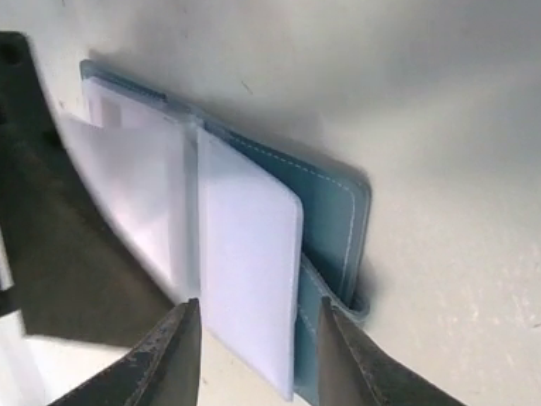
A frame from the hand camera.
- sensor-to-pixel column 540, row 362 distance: 16.6 centimeters
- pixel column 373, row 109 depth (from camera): 17.8 centimeters
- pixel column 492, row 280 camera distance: 16.8 centimeters
